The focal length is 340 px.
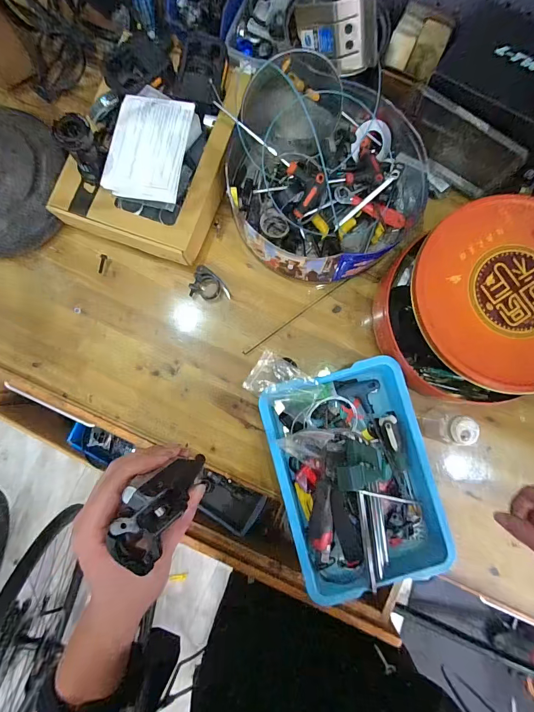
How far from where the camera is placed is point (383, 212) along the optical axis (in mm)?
556

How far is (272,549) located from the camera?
1.999 ft

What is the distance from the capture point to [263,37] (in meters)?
0.609

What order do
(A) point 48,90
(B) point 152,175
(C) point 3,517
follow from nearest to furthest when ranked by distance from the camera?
(B) point 152,175
(A) point 48,90
(C) point 3,517

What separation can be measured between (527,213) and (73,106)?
78.1 centimetres

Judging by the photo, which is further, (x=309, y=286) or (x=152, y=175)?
(x=309, y=286)

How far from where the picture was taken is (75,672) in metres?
0.254

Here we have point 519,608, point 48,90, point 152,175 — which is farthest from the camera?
point 48,90

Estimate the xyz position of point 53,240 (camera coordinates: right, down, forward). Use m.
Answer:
(-0.354, -0.192, 0.569)

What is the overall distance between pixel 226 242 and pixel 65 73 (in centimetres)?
44.1

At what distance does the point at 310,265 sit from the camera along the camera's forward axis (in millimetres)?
523

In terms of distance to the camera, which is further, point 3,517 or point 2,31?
point 3,517

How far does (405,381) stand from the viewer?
0.512 meters

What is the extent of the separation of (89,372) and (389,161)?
60.7cm

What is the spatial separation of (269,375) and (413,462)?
25.4cm

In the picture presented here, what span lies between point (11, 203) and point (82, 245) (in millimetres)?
115

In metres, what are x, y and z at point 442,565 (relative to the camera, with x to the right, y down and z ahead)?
(0.257, 0.307, 0.501)

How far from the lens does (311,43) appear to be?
1.682 feet

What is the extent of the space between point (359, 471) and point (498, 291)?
1.032 ft

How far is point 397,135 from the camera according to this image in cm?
56.7

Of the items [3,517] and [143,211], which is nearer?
[143,211]

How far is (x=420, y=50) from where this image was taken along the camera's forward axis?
49.8 cm

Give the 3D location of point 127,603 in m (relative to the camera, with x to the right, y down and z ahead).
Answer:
(-0.104, 0.185, 0.255)
